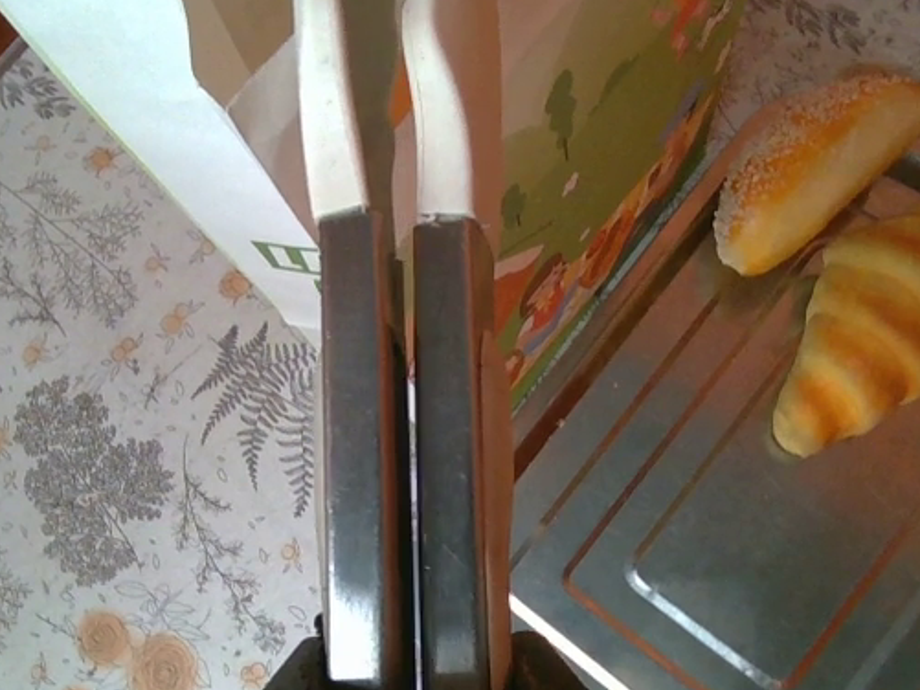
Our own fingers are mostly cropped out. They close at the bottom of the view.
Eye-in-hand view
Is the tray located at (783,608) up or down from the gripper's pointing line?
down
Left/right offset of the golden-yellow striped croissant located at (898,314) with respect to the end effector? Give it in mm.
207 millimeters right
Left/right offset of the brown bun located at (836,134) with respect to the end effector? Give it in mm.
186 millimeters right
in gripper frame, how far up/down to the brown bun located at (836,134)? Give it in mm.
48 millimeters up
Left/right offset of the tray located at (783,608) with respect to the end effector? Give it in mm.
171 millimeters right
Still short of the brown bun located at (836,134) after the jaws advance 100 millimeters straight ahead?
yes
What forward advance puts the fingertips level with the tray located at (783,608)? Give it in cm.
18.4 centimeters
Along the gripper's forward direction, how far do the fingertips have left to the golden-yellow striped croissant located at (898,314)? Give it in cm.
22.0 centimeters
